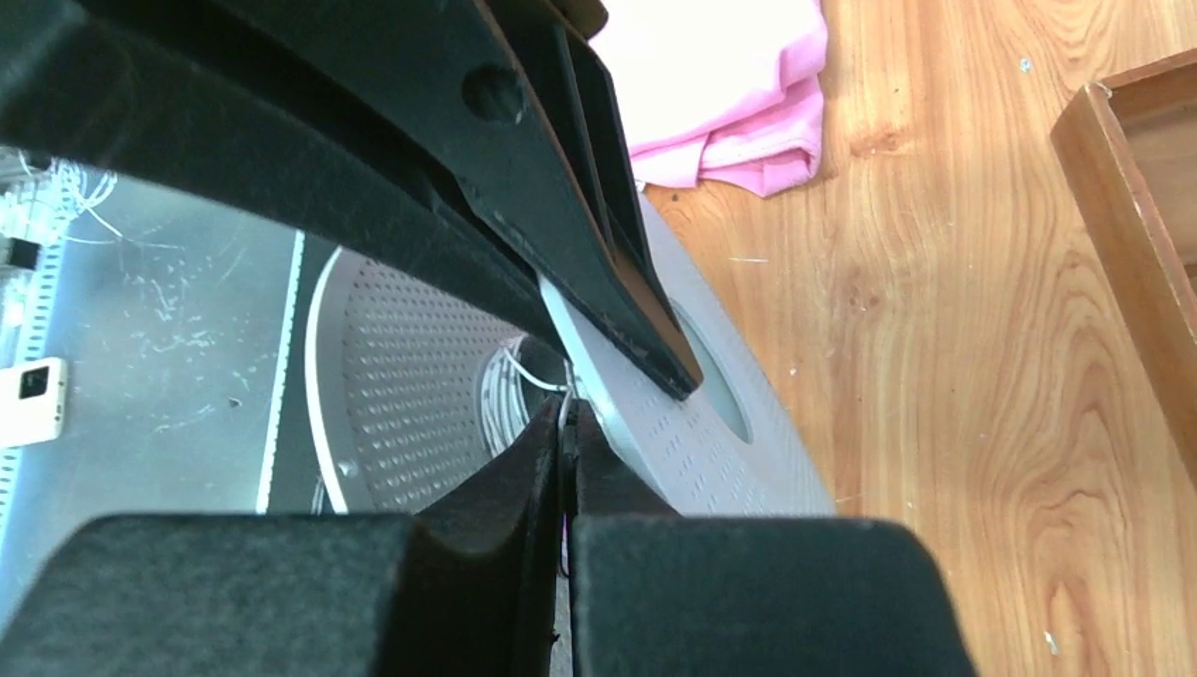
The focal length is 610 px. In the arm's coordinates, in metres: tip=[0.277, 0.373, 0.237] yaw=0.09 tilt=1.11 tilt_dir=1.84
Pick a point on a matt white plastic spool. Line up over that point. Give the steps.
Matt white plastic spool: at (716, 473)
Where the gripper would land: (717, 443)
Gap right in the picture ≈ 0.035 m
Gap up in the picture ≈ -0.014 m
Picture right, in the arm's axes = (cos(yaw), sin(yaw)) = (cos(0.09), sin(0.09)) = (0.996, 0.090)
Picture up, in the arm's axes = (-sin(yaw), cos(yaw)) = (-0.090, 0.996)
Move = gap right · picture right + gap up · picture up = 0.035 · (0.996, 0.090) + (-0.014) · (-0.090, 0.996) = (0.036, -0.011) m
Goal = tip + move = (0.277, 0.373) + (0.036, -0.011) = (0.313, 0.362) m
Distance to move = √(0.036² + (-0.011)²) = 0.038 m
Lined up already (within 0.02 m)? 0.038 ≥ 0.02, so no
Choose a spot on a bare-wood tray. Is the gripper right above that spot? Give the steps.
Bare-wood tray: at (1107, 123)
Where the gripper would land: (717, 443)
Gap right in the picture ≈ 0.186 m
Gap up in the picture ≈ 0.134 m
Picture right, in the arm's axes = (cos(yaw), sin(yaw)) = (cos(0.09), sin(0.09)) = (0.996, 0.090)
Picture up, in the arm's axes = (-sin(yaw), cos(yaw)) = (-0.090, 0.996)
Move = gap right · picture right + gap up · picture up = 0.186 · (0.996, 0.090) + 0.134 · (-0.090, 0.996) = (0.173, 0.150) m
Goal = tip + move = (0.277, 0.373) + (0.173, 0.150) = (0.450, 0.523) m
Distance to move = √(0.173² + 0.150²) = 0.229 m
Lined up (within 0.02 m)? 0.229 ≥ 0.02, so no
